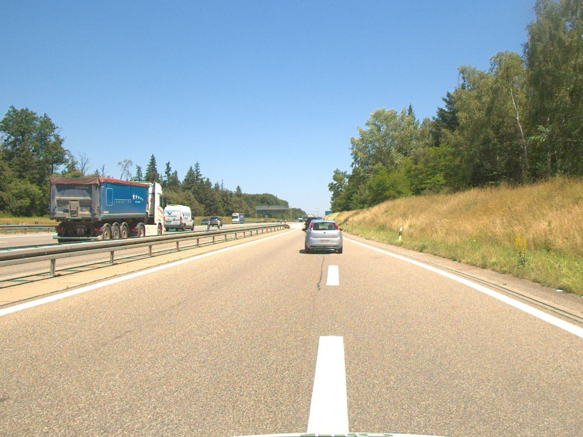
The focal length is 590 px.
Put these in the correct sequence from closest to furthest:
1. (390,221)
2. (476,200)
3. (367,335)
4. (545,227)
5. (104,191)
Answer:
1. (367,335)
2. (545,227)
3. (104,191)
4. (476,200)
5. (390,221)

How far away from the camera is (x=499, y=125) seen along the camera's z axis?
5611cm

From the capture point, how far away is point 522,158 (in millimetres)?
57367

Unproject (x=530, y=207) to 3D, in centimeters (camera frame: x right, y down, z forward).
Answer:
(1088, -48, 2637)

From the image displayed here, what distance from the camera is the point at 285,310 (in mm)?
9978

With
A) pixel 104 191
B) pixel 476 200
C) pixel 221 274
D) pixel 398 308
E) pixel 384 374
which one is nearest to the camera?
pixel 384 374

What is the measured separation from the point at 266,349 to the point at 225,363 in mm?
657

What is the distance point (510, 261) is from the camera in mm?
17123

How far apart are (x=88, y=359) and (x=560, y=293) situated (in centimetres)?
953

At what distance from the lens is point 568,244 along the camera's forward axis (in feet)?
55.6

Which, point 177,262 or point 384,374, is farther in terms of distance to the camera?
point 177,262

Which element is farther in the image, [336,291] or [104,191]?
[104,191]

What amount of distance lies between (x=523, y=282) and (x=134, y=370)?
11038mm

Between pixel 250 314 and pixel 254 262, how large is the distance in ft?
37.7

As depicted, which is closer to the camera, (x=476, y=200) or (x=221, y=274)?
(x=221, y=274)

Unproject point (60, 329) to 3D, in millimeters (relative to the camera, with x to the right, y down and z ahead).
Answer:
(-3171, 1449, 8234)

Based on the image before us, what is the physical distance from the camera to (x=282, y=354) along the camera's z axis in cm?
676

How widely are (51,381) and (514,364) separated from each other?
466 cm

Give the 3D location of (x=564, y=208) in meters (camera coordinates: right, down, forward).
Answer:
(10.41, -0.35, 21.99)

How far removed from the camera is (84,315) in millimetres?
9373

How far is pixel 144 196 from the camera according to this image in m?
38.2

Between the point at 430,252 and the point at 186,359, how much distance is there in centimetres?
2068

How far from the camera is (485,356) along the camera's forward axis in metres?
6.68
